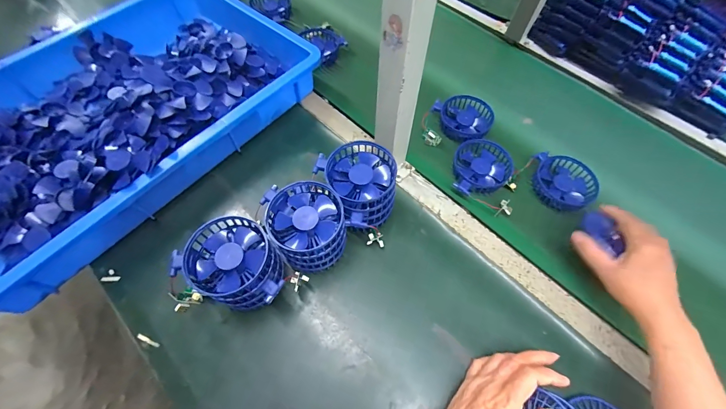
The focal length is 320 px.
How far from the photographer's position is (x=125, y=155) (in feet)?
1.323

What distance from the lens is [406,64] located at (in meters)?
0.340

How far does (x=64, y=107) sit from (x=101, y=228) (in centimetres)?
26.7

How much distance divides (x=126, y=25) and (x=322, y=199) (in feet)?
1.713

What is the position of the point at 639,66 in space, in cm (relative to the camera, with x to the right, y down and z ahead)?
(48.7, -24.3, 56.4)

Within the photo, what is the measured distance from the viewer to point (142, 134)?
16.35 inches

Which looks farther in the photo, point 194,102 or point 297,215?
point 194,102

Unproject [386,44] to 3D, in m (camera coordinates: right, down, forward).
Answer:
(0.024, -0.169, 0.340)

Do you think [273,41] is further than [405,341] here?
Yes

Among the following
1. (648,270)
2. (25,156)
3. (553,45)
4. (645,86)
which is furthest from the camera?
(553,45)

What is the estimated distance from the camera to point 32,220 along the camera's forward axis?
410mm

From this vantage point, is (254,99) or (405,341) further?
(254,99)

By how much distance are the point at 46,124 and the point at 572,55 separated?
0.927 metres

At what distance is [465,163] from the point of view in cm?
50.8

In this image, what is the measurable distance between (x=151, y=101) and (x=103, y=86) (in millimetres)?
200

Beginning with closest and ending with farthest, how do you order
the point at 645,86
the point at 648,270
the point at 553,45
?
the point at 648,270
the point at 645,86
the point at 553,45

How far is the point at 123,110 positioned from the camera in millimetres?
424

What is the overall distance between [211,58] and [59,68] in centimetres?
27.6

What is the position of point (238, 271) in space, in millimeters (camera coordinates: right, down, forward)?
(-136, 74, 351)

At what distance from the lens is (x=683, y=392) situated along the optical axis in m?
0.292

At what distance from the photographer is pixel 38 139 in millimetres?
489

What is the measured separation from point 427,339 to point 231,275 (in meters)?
0.258

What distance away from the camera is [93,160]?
424 mm
